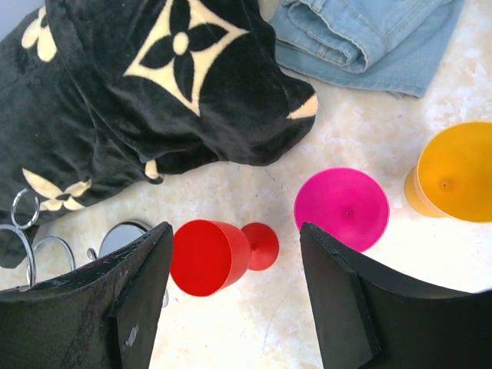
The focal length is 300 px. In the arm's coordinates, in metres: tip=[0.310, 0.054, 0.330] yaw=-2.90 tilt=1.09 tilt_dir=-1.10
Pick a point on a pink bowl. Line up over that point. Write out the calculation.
Pink bowl: pixel (340, 200)
Where the gripper would land: (327, 235)
Offset right in the image ~ 0.035 m
Offset up in the image ~ 0.030 m
Image right, in the arm's axes = (cos(yaw), sin(yaw)) = (cos(-2.90), sin(-2.90)) = (-0.971, -0.239)
Image up, in the arm's axes = (-sin(yaw), cos(yaw)) = (0.239, -0.971)
Move = offset right * image right + offset up * image up = 0.035 * (-0.971, -0.239) + 0.030 * (0.239, -0.971) = (-0.027, -0.037) m
Goal = tip + move = (0.310, 0.054) + (-0.027, -0.037) = (0.283, 0.017) m
Length of the move = sqrt((-0.027)**2 + (-0.037)**2) = 0.046 m
Already lined up (within 0.02 m)? 0.046 >= 0.02, so no
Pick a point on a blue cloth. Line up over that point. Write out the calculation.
Blue cloth: pixel (385, 45)
Where the gripper would land: (327, 235)
Offset right in the image ~ 0.093 m
Offset up in the image ~ 0.254 m
Image right, in the arm's axes = (cos(yaw), sin(yaw)) = (cos(-2.90), sin(-2.90)) = (-0.971, -0.239)
Image up, in the arm's axes = (-sin(yaw), cos(yaw)) = (0.239, -0.971)
Move = offset right * image right + offset up * image up = 0.093 * (-0.971, -0.239) + 0.254 * (0.239, -0.971) = (-0.030, -0.269) m
Goal = tip + move = (0.310, 0.054) + (-0.030, -0.269) = (0.280, -0.215) m
Length of the move = sqrt((-0.030)**2 + (-0.269)**2) = 0.271 m
Already lined up (within 0.02 m)? 0.271 >= 0.02, so no
